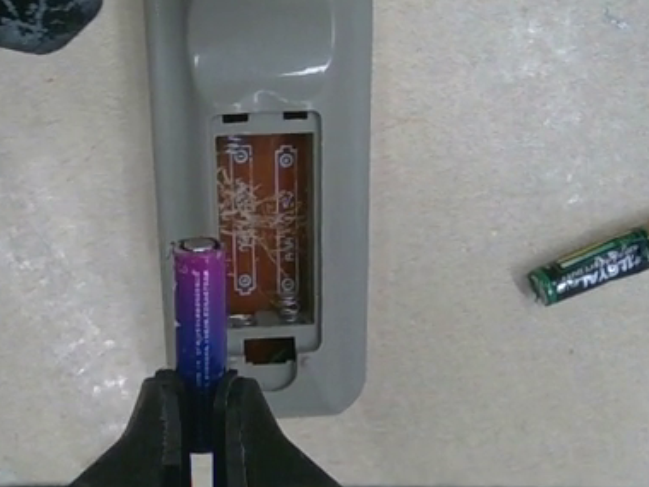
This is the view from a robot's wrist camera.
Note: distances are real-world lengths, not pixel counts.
Euclidean the spot at (76, 369)–the spot at (135, 322)	0.8 inches
the spot at (135, 322) distance to camera	7.4 inches
depth at the spot at (84, 79)	6.6 inches
